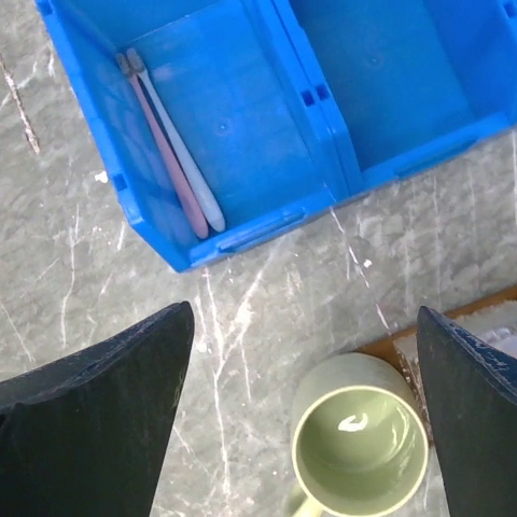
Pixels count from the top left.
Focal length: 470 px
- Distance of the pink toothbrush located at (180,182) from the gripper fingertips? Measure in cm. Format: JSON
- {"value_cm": 31.0}
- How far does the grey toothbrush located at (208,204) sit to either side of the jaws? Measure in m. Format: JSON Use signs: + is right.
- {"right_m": -0.099}
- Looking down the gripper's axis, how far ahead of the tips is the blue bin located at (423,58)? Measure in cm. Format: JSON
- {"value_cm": 33.4}
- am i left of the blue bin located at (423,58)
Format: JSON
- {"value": true}
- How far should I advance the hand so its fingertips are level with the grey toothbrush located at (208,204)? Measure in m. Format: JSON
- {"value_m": 0.222}
